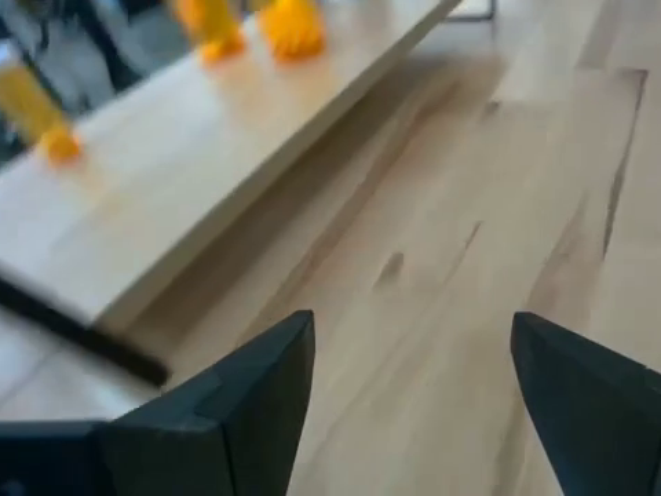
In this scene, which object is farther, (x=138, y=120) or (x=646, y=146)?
(x=138, y=120)

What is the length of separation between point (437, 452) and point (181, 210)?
0.17 metres

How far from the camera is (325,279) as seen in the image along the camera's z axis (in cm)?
27.2

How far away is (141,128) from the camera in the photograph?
1.102ft

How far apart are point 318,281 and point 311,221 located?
60 mm

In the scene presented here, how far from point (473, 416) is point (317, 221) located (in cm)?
17.2

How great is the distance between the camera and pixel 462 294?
23.5 cm

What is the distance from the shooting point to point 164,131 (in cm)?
32.2

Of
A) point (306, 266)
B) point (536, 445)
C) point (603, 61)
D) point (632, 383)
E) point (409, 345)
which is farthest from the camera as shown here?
point (603, 61)

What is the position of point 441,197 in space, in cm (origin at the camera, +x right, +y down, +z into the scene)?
(7.5, -3.4, 29.6)

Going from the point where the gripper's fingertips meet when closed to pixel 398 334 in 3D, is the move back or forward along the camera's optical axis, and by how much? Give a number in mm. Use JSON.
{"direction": "forward", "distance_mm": 121}

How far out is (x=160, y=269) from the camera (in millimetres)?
221

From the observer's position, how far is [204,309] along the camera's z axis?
0.914 feet

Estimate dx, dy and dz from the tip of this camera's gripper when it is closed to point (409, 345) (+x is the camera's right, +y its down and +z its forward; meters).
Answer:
(0.019, 0.029, 0.115)

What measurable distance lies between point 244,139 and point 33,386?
0.607 ft

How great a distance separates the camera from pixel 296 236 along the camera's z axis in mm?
309

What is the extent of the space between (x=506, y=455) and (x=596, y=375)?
127 mm

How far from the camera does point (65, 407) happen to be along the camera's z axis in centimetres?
24.9

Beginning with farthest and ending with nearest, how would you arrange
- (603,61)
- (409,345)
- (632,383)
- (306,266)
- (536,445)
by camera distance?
(603,61)
(306,266)
(409,345)
(536,445)
(632,383)

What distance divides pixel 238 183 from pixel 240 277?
69mm

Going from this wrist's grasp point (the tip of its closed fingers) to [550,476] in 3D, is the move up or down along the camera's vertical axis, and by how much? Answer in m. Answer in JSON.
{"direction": "down", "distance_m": 0.069}

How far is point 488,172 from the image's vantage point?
0.30 metres

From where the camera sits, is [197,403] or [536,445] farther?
[536,445]

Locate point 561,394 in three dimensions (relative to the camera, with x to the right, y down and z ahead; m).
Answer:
(0.043, 0.027, 0.078)

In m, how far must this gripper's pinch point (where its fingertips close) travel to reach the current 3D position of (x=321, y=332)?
0.14

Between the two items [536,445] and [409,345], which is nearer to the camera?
[536,445]

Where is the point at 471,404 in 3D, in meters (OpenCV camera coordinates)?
(0.063, 0.069, 0.192)
